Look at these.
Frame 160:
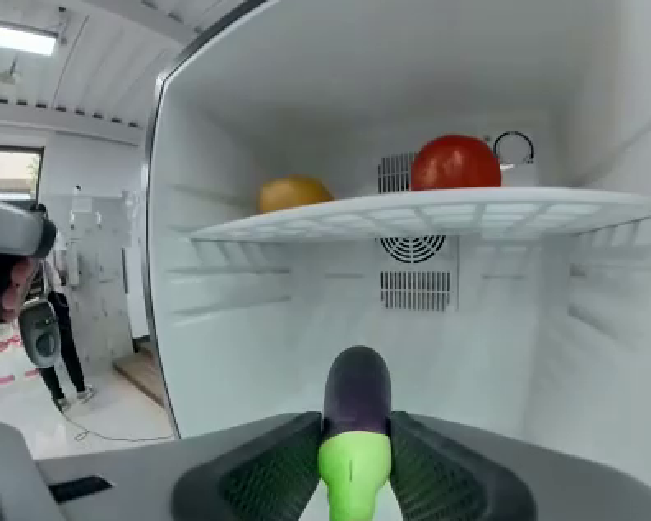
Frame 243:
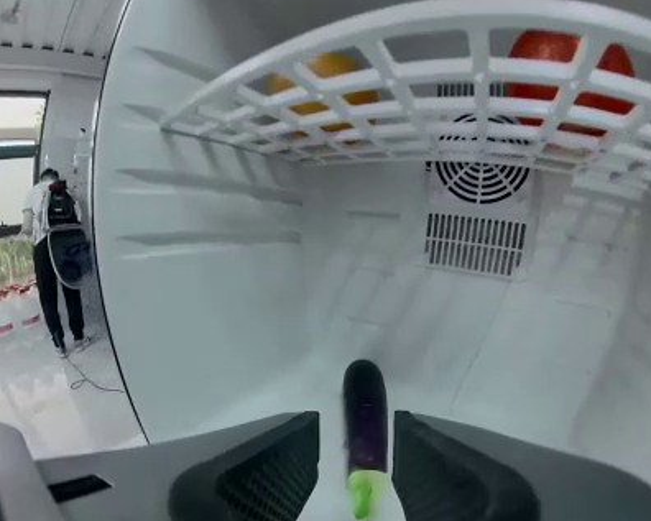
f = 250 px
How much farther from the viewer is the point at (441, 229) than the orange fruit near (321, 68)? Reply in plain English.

The point at (441, 229) is farther by 7.5 centimeters.

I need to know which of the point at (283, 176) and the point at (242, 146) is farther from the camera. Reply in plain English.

The point at (283, 176) is further away.

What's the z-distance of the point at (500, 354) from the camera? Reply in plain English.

Estimated at 18.9 centimeters.

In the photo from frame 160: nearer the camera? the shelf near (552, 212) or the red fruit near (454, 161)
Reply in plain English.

the shelf

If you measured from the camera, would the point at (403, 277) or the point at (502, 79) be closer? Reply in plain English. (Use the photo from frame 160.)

Looks like the point at (502, 79).

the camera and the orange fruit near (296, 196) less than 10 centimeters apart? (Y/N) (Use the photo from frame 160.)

N

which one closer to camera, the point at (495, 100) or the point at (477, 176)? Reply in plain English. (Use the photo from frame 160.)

The point at (477, 176).

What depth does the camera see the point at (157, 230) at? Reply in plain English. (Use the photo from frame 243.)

Somewhere near 15.4 centimeters.

